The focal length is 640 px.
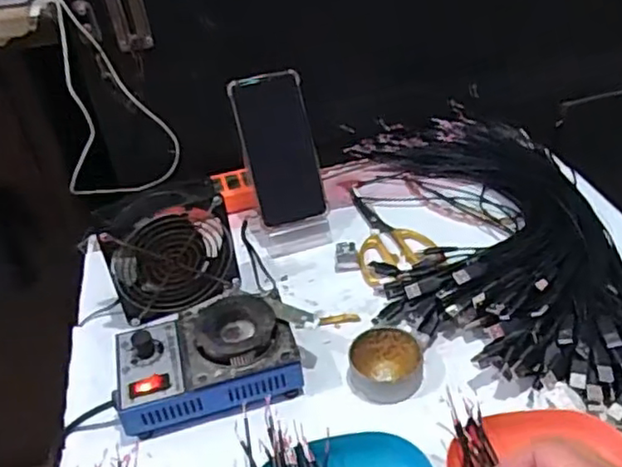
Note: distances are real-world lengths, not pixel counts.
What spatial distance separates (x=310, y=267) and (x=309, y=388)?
158 mm

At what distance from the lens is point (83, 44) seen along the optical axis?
0.671 metres

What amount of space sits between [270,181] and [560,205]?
0.309m

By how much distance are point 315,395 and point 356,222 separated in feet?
0.802

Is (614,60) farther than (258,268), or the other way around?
(614,60)

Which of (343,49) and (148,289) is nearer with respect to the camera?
(148,289)

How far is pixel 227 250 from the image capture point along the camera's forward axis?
2.173ft

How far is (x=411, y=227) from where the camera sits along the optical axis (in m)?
0.715

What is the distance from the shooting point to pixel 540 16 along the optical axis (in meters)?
0.810

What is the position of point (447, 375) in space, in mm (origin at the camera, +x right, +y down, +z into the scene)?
(119, 124, 559)

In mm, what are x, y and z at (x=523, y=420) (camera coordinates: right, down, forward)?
(164, 144, 489)

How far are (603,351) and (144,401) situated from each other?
1.223 feet

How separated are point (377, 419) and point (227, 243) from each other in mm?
245

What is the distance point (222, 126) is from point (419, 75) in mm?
259

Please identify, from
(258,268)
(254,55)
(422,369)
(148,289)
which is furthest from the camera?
(254,55)

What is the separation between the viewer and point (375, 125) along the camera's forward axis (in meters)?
0.818

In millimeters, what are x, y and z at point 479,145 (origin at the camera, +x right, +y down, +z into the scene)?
(207, -108, 778)

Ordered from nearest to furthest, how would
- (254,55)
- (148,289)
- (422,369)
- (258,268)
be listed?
(422,369)
(148,289)
(258,268)
(254,55)

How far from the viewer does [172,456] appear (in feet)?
1.728

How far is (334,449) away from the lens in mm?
486

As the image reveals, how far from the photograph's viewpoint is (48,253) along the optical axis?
0.821 meters

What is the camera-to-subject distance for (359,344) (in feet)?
1.884

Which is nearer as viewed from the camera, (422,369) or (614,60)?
(422,369)
